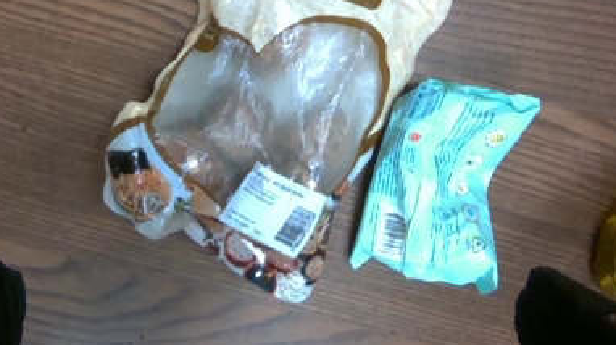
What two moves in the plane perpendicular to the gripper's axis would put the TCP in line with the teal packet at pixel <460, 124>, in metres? The in-plane displacement from the gripper axis to the teal packet at pixel <460, 124> amounts to 0.107 metres to the right and 0.064 metres down.
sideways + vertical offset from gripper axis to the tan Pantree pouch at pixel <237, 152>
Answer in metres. It's 0.014 metres to the left and 0.072 metres down in the gripper's frame.
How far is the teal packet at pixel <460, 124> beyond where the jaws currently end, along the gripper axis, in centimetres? 18.2 centimetres from the fingertips.
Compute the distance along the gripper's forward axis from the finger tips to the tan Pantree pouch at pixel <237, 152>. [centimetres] About 16.7 centimetres.
